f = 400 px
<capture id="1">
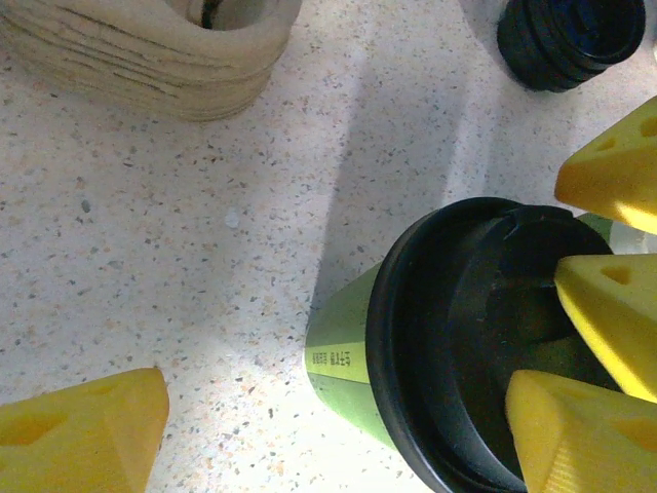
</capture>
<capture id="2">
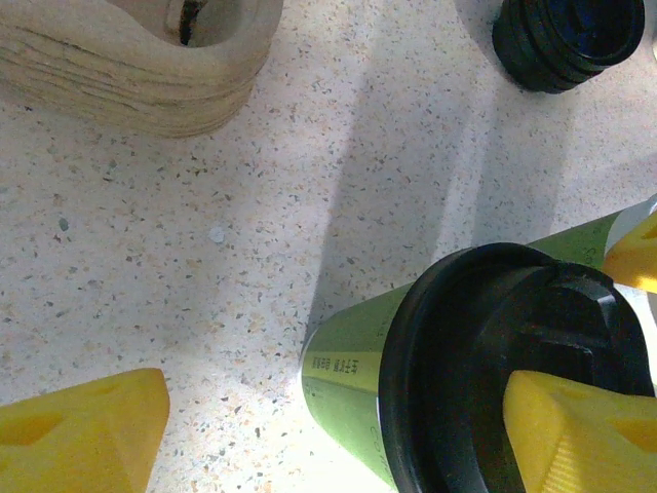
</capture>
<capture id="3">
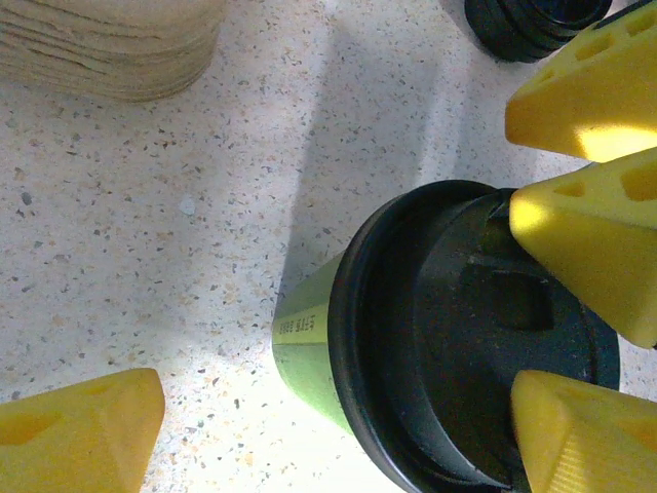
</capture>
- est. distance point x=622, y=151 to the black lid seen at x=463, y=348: 9.0 centimetres
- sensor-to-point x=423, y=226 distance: 9.9 centimetres
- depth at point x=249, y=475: 17.5 centimetres
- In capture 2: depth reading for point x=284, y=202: 21.2 centimetres
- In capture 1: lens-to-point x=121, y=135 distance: 18.7 centimetres
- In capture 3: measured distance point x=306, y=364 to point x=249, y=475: 8.5 centimetres
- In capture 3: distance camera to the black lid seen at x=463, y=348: 8.8 centimetres
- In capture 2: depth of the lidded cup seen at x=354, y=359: 12.4 centimetres
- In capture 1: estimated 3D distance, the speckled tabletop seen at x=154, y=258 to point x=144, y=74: 8.2 centimetres
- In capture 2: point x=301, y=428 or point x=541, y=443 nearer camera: point x=541, y=443
